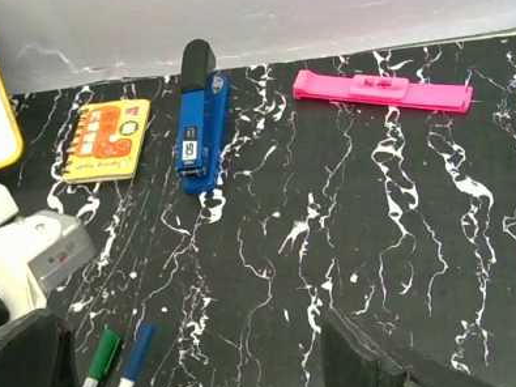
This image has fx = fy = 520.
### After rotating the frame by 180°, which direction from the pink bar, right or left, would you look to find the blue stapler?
right

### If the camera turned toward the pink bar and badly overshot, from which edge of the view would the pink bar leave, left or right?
left

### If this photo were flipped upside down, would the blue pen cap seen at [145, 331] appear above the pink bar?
yes

